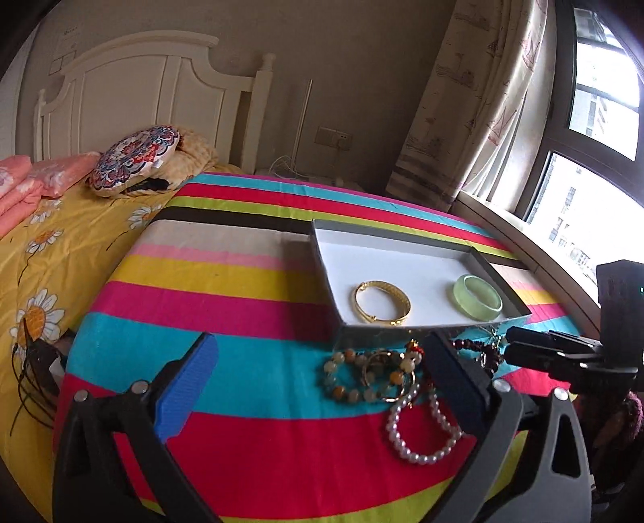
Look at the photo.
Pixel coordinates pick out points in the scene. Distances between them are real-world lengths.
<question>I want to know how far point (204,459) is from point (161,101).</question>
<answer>1.280 meters</answer>
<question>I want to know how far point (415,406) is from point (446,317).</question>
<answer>0.129 meters</answer>
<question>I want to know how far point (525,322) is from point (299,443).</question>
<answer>0.375 meters</answer>
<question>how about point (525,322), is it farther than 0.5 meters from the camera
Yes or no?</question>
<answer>No</answer>
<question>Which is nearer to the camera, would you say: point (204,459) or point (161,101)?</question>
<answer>Point (204,459)</answer>
